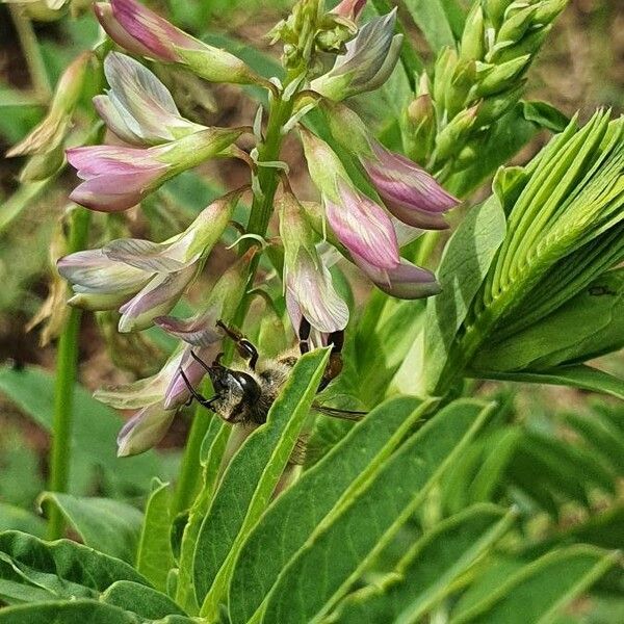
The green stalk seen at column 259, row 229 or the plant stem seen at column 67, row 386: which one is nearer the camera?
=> the green stalk
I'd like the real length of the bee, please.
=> roughly 0.013 m
